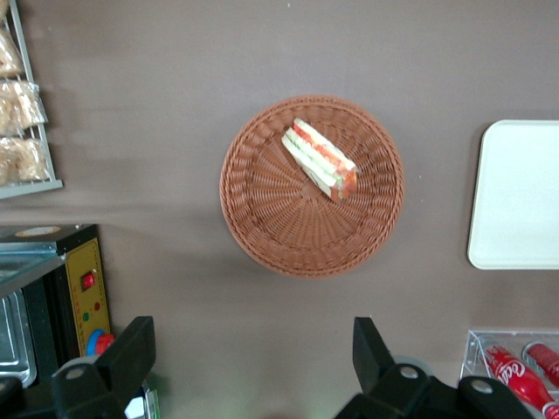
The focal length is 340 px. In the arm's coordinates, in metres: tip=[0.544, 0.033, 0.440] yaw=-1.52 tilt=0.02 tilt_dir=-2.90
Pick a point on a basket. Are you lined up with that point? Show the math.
Basket: pixel (262, 230)
Going straight down, the gripper lands at: (272, 199)
Error right in the image ≈ -0.019 m
Error up in the image ≈ -0.052 m
Image right, in the arm's axes = (cos(yaw), sin(yaw)) = (cos(-1.52), sin(-1.52)) = (0.051, -0.999)
Image up, in the arm's axes = (-sin(yaw), cos(yaw)) = (0.999, 0.051)
Move = error right × image right + error up × image up = -0.019 × (0.051, -0.999) + (-0.052) × (0.999, 0.051) = (-0.053, 0.016) m
Goal = tip + move = (0.544, 0.033) + (-0.053, 0.016) = (0.491, 0.049) m
Distance to move = √((-0.053)² + 0.016²) = 0.055 m
Lined up (within 0.02 m)? 0.055 ≥ 0.02, so no
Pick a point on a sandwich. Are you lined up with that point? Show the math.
Sandwich: pixel (319, 159)
Going straight down, the gripper lands at: (272, 199)
Error right in the image ≈ 0.070 m
Error up in the image ≈ 0.070 m
Image right, in the arm's axes = (cos(yaw), sin(yaw)) = (cos(-1.52), sin(-1.52)) = (0.051, -0.999)
Image up, in the arm's axes = (-sin(yaw), cos(yaw)) = (0.999, 0.051)
Move = error right × image right + error up × image up = 0.070 × (0.051, -0.999) + 0.070 × (0.999, 0.051) = (0.074, -0.066) m
Goal = tip + move = (0.544, 0.033) + (0.074, -0.066) = (0.618, -0.033) m
Distance to move = √(0.074² + (-0.066)²) = 0.099 m
Lined up (within 0.02 m)? 0.099 ≥ 0.02, so no
